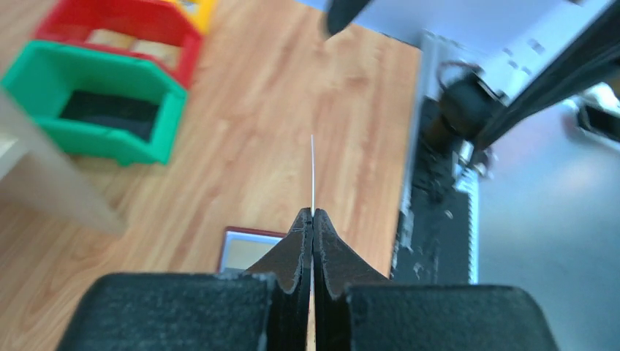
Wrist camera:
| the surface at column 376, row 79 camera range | 0.603 m |
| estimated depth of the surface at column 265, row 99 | 0.519 m |
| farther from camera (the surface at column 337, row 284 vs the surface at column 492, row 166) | The surface at column 492, row 166 |
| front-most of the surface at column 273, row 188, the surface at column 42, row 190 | The surface at column 42, row 190 |
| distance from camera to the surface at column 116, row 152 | 0.388 m |
